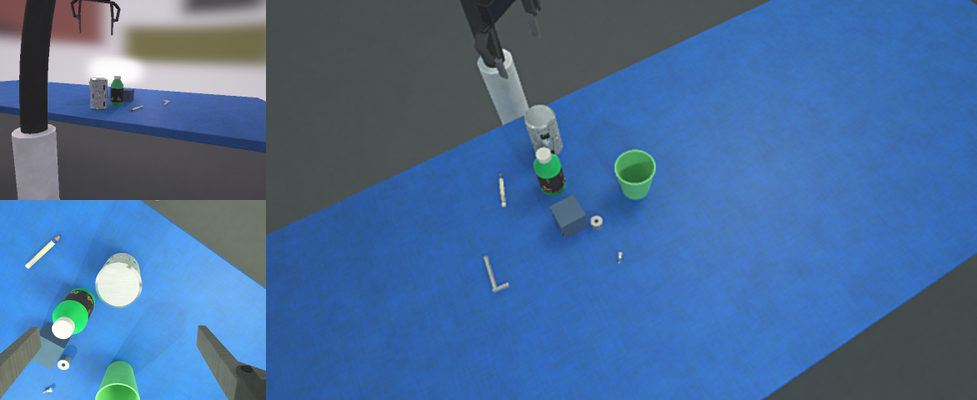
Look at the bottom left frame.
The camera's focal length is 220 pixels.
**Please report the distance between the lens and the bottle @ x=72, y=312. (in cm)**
33.4 centimeters

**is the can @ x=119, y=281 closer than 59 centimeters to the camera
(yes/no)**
Yes

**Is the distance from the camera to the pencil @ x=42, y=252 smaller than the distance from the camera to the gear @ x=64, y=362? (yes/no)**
Yes

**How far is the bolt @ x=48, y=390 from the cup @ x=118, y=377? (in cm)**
19.5 centimeters

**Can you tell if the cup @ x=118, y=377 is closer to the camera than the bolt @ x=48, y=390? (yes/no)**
Yes

